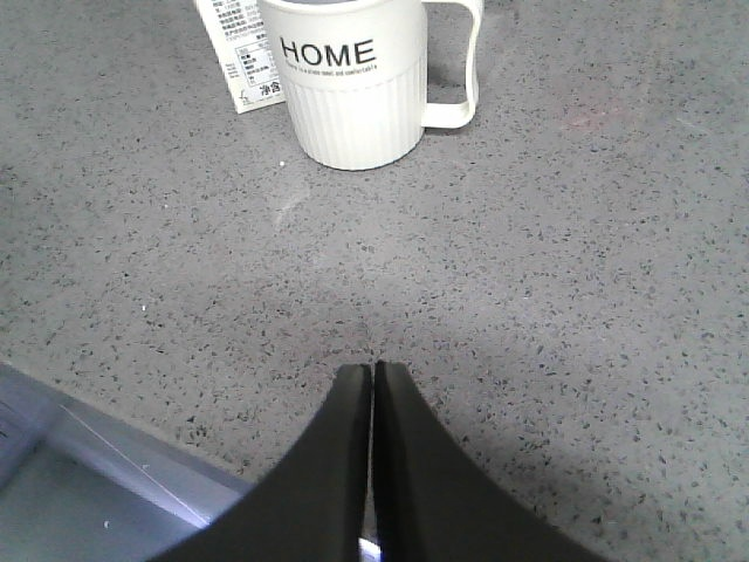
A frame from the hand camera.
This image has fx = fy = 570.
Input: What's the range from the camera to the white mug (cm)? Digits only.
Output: 26.9
